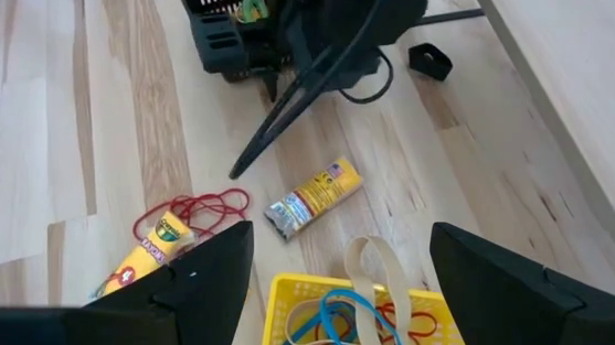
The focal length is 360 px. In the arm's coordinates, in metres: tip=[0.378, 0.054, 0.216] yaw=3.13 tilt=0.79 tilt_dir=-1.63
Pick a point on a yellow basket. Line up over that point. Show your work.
Yellow basket: at (295, 288)
Where the gripper would land: (310, 299)
Error right in the image ≈ -0.013 m
Error up in the image ≈ 0.007 m
Image right, in the arm's axes = (cos(yaw), sin(yaw)) = (cos(3.13), sin(3.13)) = (-1.000, 0.012)
Image up, in the arm's axes = (-sin(yaw), cos(yaw)) = (-0.012, -1.000)
Move = error right × image right + error up × image up = -0.013 × (-1.000, 0.012) + 0.007 × (-0.012, -1.000) = (0.013, -0.007) m
New position = tip + move = (0.378, 0.054) + (0.013, -0.007) = (0.391, 0.047) m
Distance to move = √(0.013² + (-0.007)²) = 0.015 m
Lined up before moving (within 0.02 m)? 0.015 < 0.02, so yes
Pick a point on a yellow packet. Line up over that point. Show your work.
Yellow packet: at (317, 195)
Where the gripper would land: (310, 299)
Error right in the image ≈ 0.006 m
Error up in the image ≈ 0.091 m
Image right, in the arm's axes = (cos(yaw), sin(yaw)) = (cos(3.13), sin(3.13)) = (-1.000, 0.012)
Image up, in the arm's axes = (-sin(yaw), cos(yaw)) = (-0.012, -1.000)
Move = error right × image right + error up × image up = 0.006 × (-1.000, 0.012) + 0.091 × (-0.012, -1.000) = (-0.007, -0.091) m
New position = tip + move = (0.378, 0.054) + (-0.007, -0.091) = (0.371, -0.037) m
Distance to move = √((-0.007)² + (-0.091)²) = 0.091 m
Lined up before moving (within 0.02 m)? 0.091 ≥ 0.02, so no
